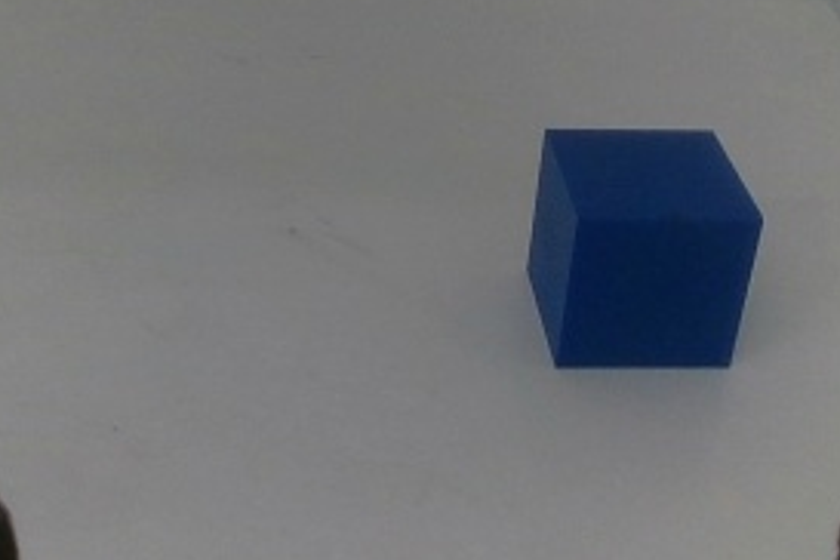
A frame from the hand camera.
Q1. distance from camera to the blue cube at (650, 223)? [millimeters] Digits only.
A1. 376

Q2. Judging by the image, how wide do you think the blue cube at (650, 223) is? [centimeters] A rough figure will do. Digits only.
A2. 6

